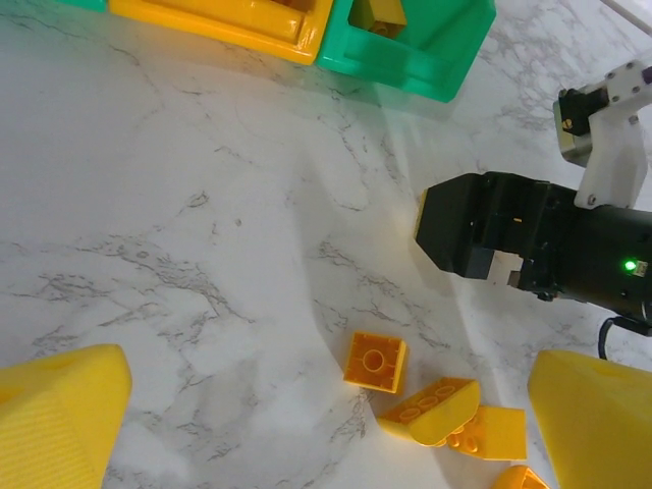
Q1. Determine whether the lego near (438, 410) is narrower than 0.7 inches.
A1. no

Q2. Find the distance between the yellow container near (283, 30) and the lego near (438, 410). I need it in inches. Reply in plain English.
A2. distance from the yellow container near (283, 30) to the lego near (438, 410) is roughly 10 inches

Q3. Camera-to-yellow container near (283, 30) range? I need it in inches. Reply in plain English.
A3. The photo places the yellow container near (283, 30) at a depth of 10 inches.

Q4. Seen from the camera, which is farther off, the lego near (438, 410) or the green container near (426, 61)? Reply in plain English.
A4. Of the lego near (438, 410) and the green container near (426, 61), the more remote from the camera is the green container.

